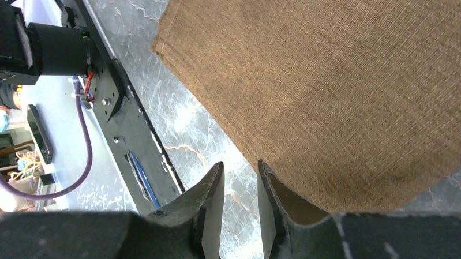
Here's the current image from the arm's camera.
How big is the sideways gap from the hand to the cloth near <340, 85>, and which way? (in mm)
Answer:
It comes to 58 millimeters to the right.
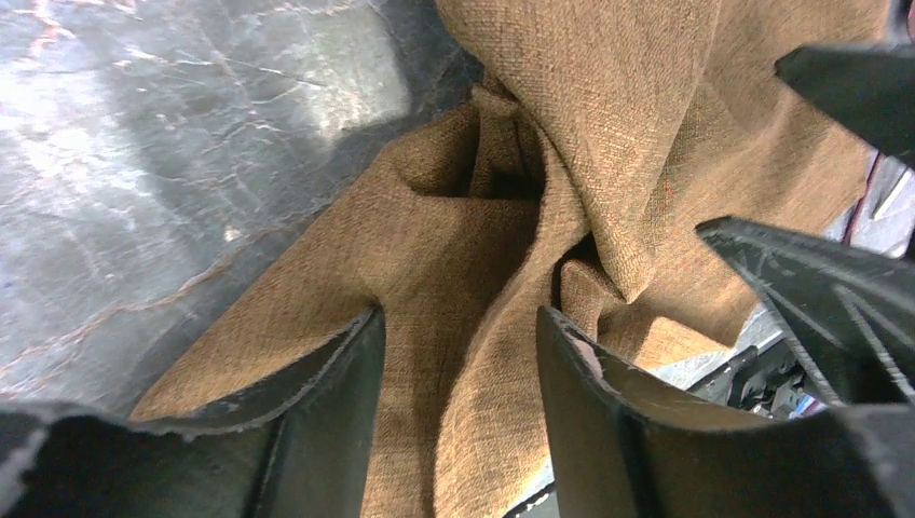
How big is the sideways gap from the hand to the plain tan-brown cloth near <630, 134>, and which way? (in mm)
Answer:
It comes to 49 millimeters to the right.
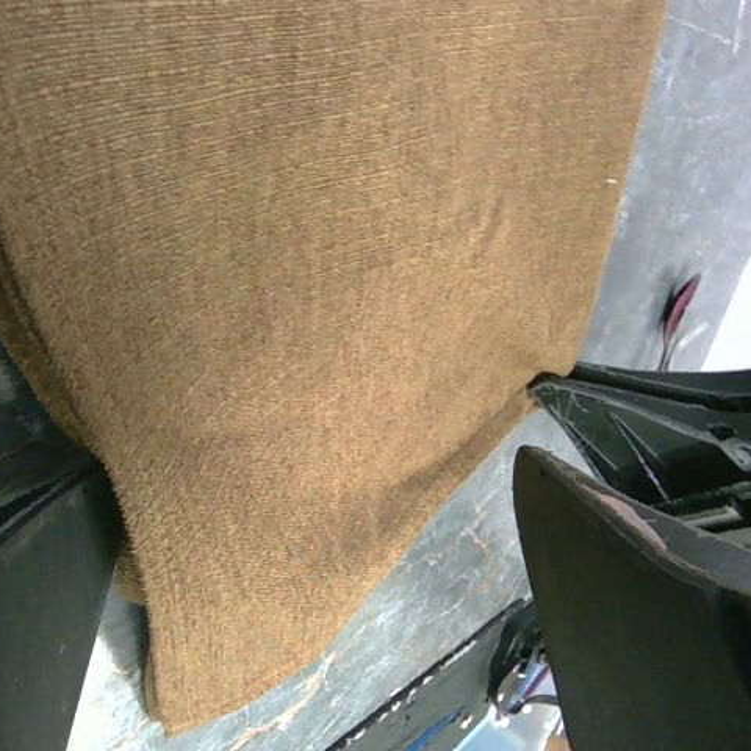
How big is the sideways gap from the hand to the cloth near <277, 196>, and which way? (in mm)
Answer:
It comes to 8 millimeters to the left.
